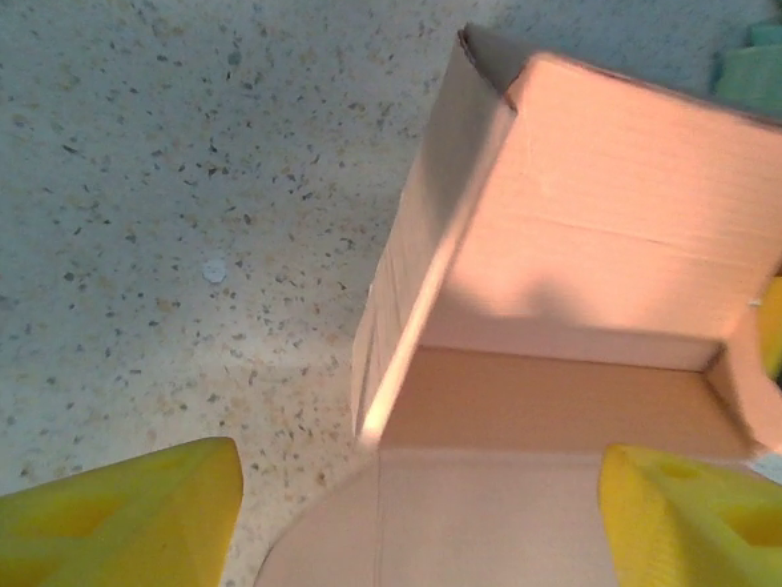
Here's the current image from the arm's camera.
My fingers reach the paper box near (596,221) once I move 5.2 cm right, 1.9 cm up and 7.8 cm forward.
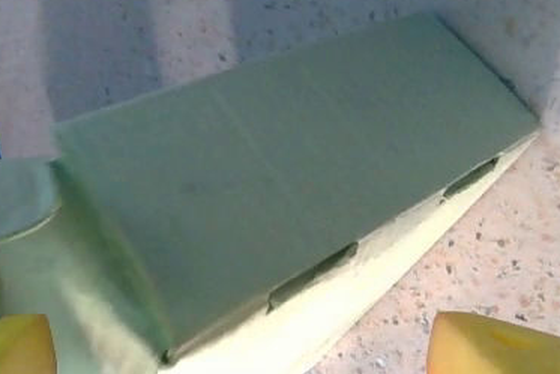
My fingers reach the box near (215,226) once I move 0.4 cm left, 1.7 cm up and 0.9 cm forward.
